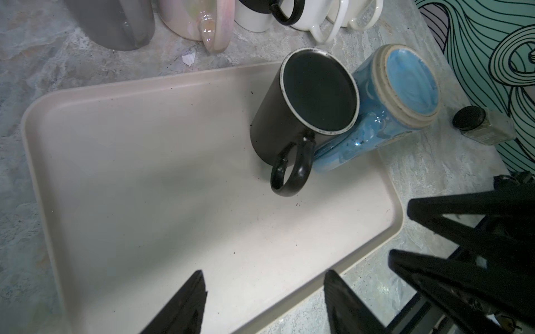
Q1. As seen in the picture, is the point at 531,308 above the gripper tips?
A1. No.

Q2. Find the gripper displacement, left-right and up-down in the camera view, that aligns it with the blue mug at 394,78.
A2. The horizontal and vertical correction to target the blue mug at 394,78 is 11.9 cm right and 8.1 cm up.

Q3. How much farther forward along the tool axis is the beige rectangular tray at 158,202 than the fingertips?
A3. Along where the gripper points, the separation between its tips and the beige rectangular tray at 158,202 is 9.5 cm.

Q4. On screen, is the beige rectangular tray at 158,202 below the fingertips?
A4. No.

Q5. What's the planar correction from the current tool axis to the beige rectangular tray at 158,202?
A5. In the gripper frame, pointing the fingers straight at the beige rectangular tray at 158,202 calls for a shift of 10.7 cm left and 2.6 cm down.

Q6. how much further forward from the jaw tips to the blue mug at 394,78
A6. The blue mug at 394,78 lies ahead of the gripper tips, along the gripper axis, by 12.5 cm.

